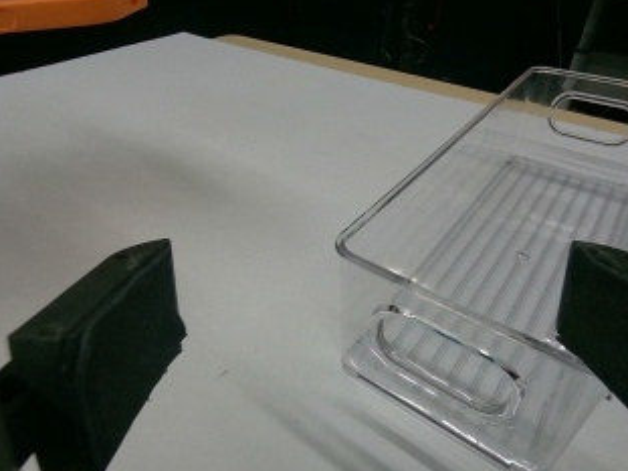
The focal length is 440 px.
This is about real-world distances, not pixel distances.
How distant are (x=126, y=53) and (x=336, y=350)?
56.6cm

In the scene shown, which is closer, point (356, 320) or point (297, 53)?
point (356, 320)

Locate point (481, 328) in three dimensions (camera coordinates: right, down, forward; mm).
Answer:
(53, 29, 136)

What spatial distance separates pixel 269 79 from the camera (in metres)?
0.51

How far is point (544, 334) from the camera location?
8.36 inches

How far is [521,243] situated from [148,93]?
413 mm

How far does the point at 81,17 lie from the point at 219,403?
180 millimetres

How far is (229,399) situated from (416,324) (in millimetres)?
92

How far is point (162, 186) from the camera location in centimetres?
33.6

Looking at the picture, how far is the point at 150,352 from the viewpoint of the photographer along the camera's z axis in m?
0.07

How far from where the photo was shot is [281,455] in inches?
6.88

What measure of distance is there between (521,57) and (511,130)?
5.519 feet

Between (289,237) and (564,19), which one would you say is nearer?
(289,237)

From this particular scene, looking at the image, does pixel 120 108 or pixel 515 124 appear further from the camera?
pixel 120 108

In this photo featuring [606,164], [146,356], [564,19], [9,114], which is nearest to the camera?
[146,356]

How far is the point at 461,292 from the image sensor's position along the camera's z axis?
9.35 inches

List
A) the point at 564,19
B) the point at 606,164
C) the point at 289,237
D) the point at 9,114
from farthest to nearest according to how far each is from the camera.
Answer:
the point at 564,19 → the point at 9,114 → the point at 606,164 → the point at 289,237

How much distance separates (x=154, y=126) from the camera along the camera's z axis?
0.42 metres

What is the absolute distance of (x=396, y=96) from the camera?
0.47 m

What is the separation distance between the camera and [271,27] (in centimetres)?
157.1

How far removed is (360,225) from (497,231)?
0.489 feet

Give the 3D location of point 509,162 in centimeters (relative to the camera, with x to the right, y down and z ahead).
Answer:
(15.8, -5.8, 34.6)

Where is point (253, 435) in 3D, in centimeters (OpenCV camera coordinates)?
(-2.5, 8.2, 18.1)
